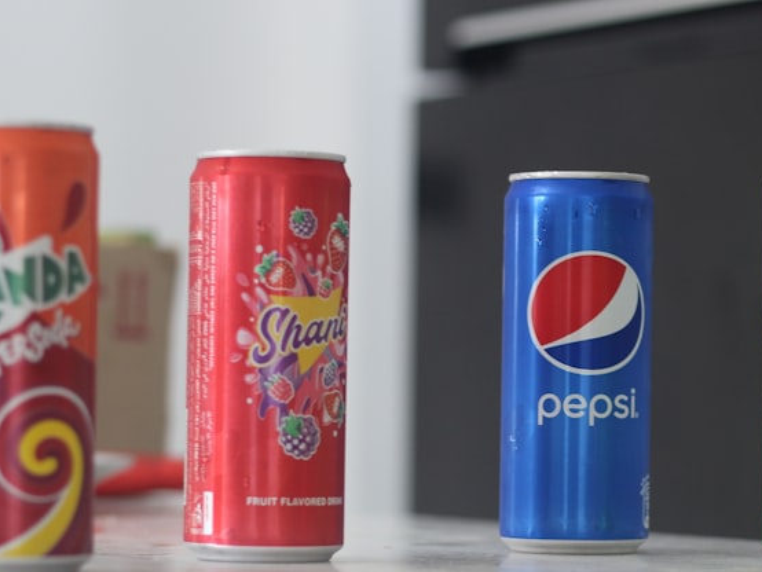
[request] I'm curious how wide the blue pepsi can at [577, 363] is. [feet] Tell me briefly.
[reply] I'd put it at 0.2 feet.
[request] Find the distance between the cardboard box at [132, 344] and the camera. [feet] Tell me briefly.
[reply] I'd estimate 5.5 feet.
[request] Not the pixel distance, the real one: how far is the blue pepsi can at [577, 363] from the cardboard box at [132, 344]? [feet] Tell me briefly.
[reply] Roughly 2.0 feet in a straight line.
